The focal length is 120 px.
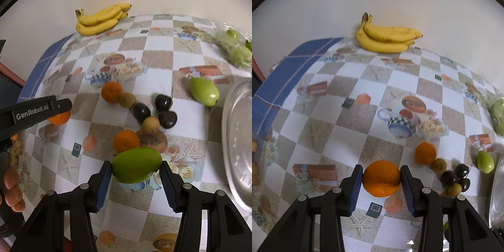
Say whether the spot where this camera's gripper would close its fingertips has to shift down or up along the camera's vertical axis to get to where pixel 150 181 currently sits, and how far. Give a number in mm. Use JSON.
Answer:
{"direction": "down", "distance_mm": 36}

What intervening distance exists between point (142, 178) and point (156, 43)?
28.1cm

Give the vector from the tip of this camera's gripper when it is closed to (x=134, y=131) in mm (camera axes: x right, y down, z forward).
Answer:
(3, -36, 60)

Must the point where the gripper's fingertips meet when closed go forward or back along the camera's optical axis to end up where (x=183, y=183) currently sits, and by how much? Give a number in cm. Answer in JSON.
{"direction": "back", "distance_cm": 5.4}

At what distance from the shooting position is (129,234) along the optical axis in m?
0.136

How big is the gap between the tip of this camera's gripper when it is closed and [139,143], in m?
0.041

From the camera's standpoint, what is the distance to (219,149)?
0.447ft

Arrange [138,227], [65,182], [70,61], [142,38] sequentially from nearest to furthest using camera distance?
[138,227] < [65,182] < [142,38] < [70,61]

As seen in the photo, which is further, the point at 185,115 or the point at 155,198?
the point at 185,115

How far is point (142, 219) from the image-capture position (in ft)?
0.460

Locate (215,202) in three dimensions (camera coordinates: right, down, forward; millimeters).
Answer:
(56, 47, 47)

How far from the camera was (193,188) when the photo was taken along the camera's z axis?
63 mm

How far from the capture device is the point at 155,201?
0.145 meters

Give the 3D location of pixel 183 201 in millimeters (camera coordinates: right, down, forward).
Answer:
(36, 47, 57)

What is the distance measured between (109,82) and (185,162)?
174 millimetres

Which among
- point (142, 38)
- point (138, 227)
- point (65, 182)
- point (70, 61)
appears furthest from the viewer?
point (70, 61)

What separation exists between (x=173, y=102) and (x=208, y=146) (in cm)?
9.1

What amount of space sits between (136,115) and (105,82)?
113 millimetres

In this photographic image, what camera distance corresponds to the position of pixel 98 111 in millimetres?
219

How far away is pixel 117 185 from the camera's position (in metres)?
0.169

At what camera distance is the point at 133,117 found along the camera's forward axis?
0.193 meters

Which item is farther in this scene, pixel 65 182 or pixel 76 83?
pixel 76 83

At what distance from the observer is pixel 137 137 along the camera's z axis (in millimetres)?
159

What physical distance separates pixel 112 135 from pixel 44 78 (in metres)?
0.387

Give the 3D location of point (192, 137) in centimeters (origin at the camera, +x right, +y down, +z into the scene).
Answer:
(9.9, 1.5, 15.5)

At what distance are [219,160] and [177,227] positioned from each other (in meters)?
0.121

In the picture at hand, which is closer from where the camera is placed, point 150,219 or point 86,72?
point 150,219
